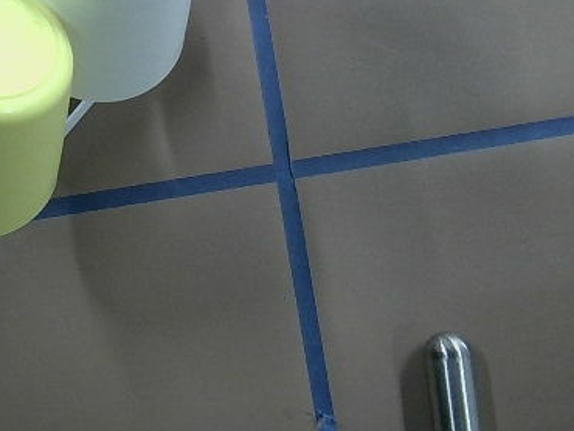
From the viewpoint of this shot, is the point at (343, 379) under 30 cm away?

no

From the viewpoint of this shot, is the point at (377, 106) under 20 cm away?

no

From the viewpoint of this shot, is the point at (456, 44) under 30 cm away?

no

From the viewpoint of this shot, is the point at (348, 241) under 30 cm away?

no

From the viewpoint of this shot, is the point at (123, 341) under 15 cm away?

no

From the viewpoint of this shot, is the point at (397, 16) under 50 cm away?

yes

